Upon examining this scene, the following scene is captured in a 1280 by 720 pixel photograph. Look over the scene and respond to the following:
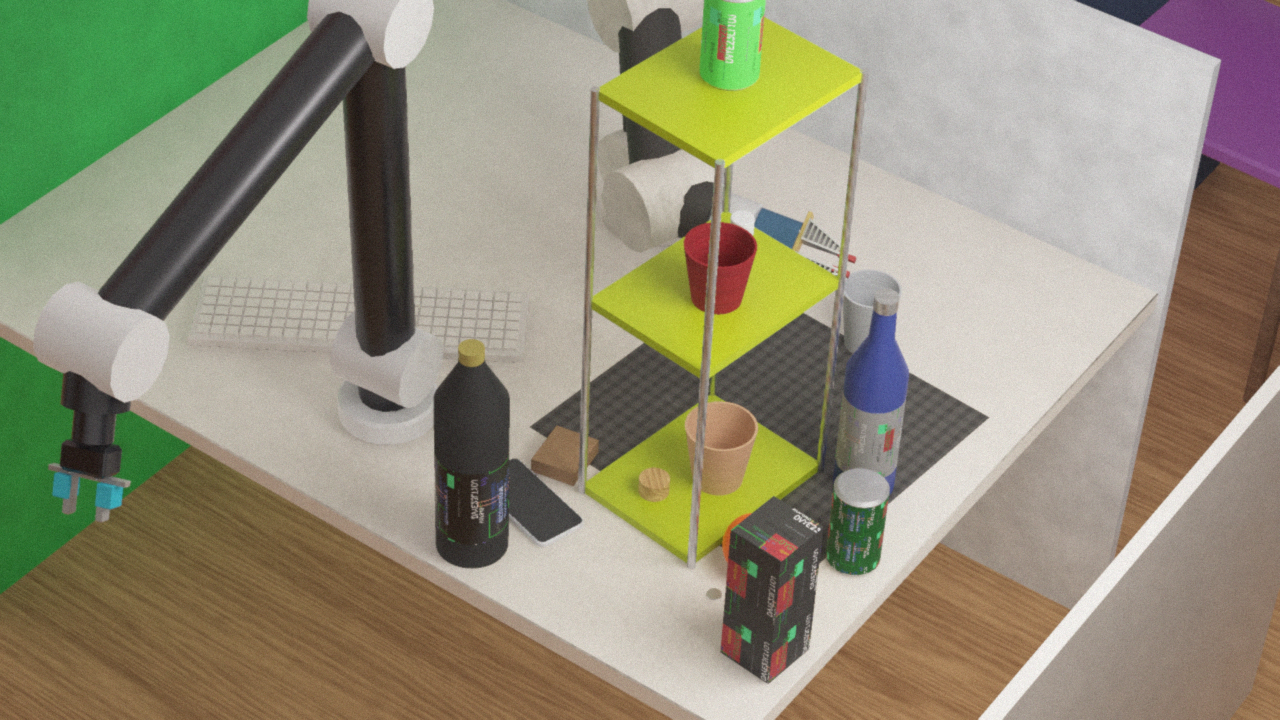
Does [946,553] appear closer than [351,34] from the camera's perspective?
No

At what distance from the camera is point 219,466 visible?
4.32 meters

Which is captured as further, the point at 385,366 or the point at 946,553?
the point at 946,553

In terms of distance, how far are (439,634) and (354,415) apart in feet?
2.39

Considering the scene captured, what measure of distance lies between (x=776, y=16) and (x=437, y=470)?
100.0 cm

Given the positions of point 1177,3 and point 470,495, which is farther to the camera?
point 1177,3

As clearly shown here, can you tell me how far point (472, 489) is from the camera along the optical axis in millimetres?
3196

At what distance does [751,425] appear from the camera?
3358 millimetres

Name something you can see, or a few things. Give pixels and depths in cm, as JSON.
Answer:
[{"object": "phone", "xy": [538, 507], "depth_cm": 335.3}, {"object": "box", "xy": [770, 589], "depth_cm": 306.6}]

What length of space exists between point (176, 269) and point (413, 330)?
20.12 inches

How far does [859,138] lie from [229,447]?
0.90 meters

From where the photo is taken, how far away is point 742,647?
315.9 centimetres

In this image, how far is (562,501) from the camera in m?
3.36

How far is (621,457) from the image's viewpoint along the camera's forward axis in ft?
11.22

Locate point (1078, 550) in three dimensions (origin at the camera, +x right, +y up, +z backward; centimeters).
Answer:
(65.0, -28.2, -407.8)

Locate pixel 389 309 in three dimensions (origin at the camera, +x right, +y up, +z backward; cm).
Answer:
(-30.2, 6.1, -332.2)

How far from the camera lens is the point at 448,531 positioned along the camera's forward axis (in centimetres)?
325.3

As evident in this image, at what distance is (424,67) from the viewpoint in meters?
4.05
